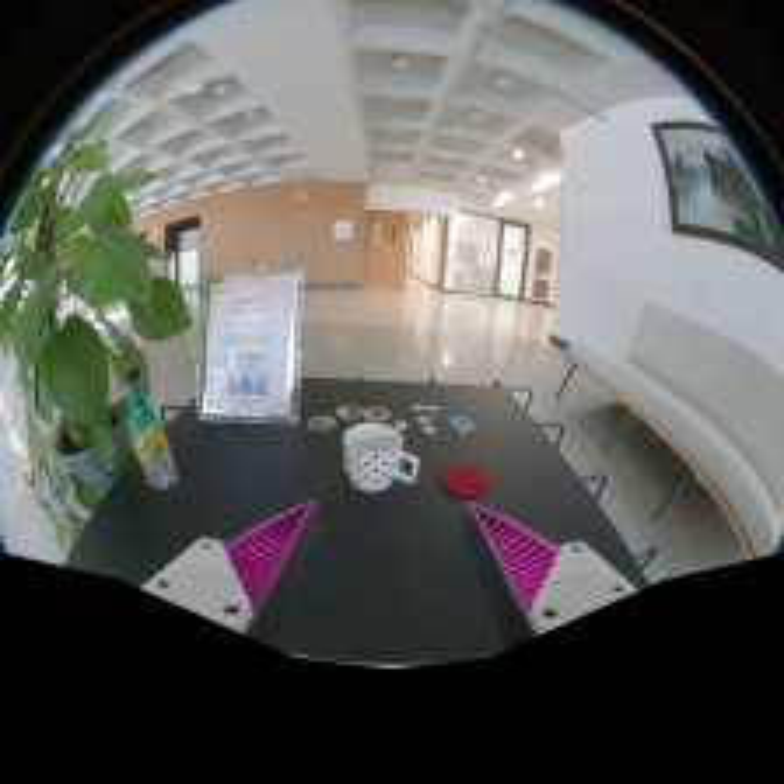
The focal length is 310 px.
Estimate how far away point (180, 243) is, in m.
6.182
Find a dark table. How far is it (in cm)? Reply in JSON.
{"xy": [351, 561], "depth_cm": 34.1}
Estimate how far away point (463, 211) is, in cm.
650.7
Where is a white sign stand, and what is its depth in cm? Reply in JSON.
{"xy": [250, 351], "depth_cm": 60.7}
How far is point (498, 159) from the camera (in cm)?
411.3
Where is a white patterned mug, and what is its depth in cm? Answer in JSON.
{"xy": [379, 456], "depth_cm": 43.2}
